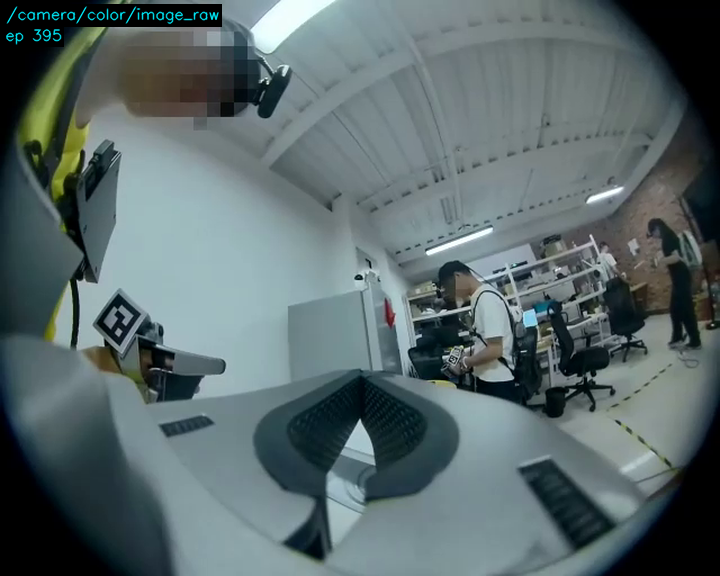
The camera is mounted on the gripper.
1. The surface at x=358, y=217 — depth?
Estimated at 202.6 cm.
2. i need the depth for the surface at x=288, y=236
Close to 128.8 cm.
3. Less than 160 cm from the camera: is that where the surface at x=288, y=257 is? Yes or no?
Yes.
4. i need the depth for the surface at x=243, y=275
90.3 cm or so.
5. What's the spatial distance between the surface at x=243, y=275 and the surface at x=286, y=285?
About 31.4 cm, straight-line.
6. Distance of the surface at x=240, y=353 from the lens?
The depth is 76.0 cm.
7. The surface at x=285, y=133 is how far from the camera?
Looks like 99.5 cm.
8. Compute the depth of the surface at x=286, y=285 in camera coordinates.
The surface at x=286, y=285 sits about 115.9 cm away.
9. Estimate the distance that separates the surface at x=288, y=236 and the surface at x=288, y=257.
Looks like 18.3 cm.
